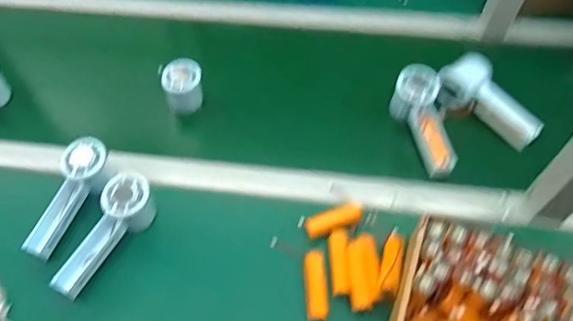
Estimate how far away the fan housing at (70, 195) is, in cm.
59.7
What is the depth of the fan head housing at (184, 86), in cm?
70.4
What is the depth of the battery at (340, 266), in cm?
54.4
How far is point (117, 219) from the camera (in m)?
0.533
